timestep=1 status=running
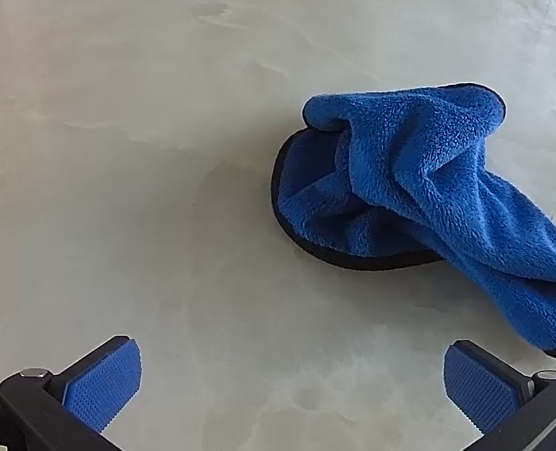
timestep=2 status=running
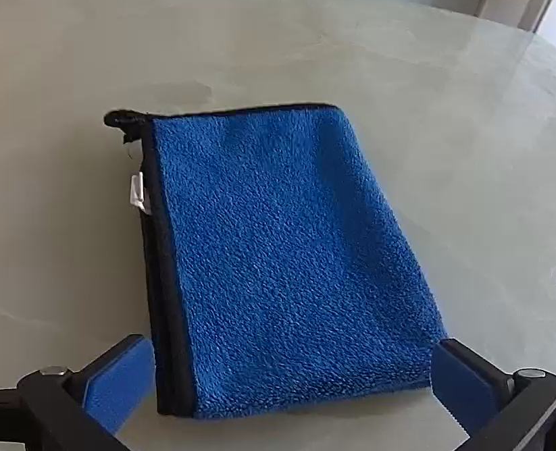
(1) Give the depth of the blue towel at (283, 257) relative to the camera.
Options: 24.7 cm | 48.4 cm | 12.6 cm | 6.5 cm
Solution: 24.7 cm
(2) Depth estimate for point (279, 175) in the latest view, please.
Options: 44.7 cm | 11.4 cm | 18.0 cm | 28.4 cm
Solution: 28.4 cm
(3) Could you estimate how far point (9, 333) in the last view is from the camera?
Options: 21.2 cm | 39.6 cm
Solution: 21.2 cm
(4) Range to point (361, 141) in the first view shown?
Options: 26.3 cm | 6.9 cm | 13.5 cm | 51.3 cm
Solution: 26.3 cm
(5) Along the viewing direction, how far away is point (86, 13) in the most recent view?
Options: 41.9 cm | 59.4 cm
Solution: 41.9 cm
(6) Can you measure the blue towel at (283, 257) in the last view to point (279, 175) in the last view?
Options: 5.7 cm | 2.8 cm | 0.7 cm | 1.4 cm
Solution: 5.7 cm
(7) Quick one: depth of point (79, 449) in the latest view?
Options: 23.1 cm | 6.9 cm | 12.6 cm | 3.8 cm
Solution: 6.9 cm
